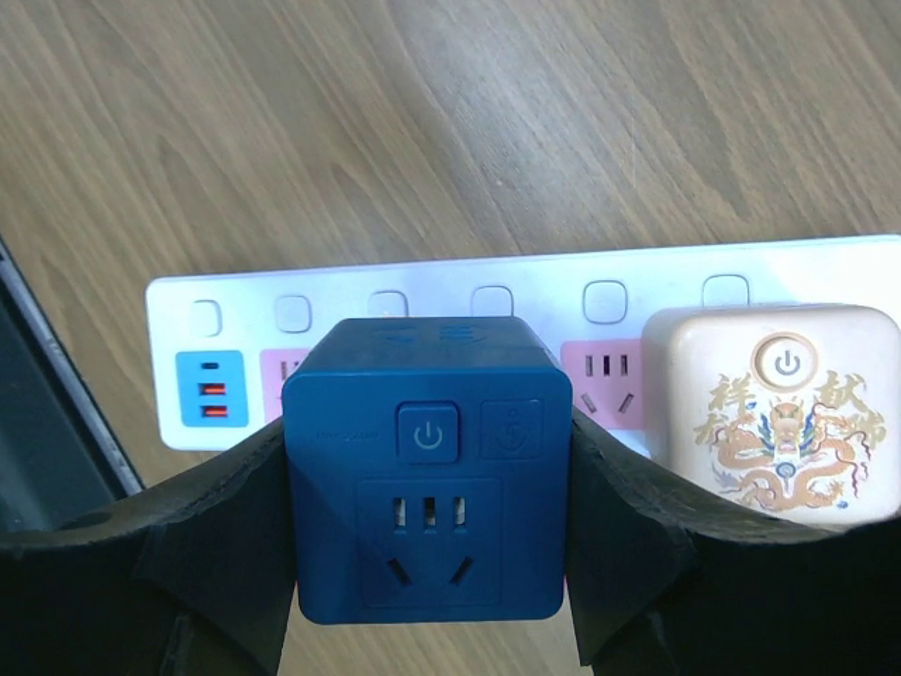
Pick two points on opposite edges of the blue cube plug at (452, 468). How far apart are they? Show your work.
Actual span ≈ 5.7 cm
Endpoints: (290, 472), (567, 466)
Span in the image = √((567 − 290)² + (472 − 466)²) = 277 px
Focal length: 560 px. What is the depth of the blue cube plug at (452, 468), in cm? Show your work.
Depth = focal length × actual span / span in the image = 560 × 5.7 / 277 = 11.5 cm
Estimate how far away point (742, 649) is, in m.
0.054
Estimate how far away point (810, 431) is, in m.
0.136
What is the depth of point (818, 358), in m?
0.134
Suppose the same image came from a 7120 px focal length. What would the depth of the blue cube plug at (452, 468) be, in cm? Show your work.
Depth = focal length × actual span / span in the image = 7120 × 5.7 / 277 = 146.5 cm
